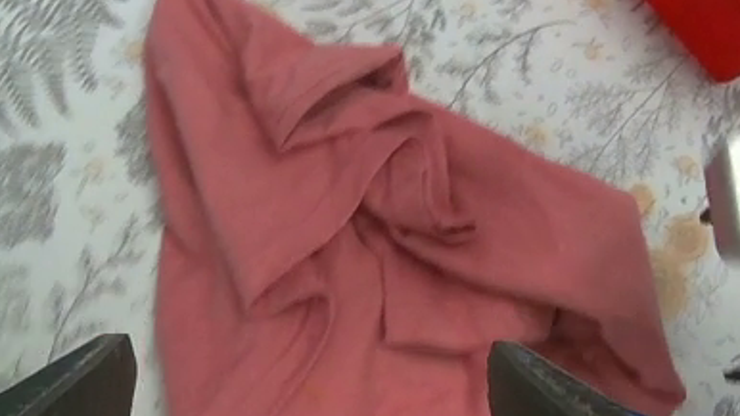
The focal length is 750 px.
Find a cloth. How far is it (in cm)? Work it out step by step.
Location: (357, 236)
Edges: (157, 303), (651, 285)
Apparent size = √((651 − 157)² + (303 − 285)²) = 494 px
Physical size ≈ 26.6 cm
Distance = focal length × physical size ÷ apparent size = 750 × 26.6 ÷ 494 = 40.4 cm
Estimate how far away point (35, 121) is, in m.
0.43
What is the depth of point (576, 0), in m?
0.52
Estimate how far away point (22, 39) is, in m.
0.45
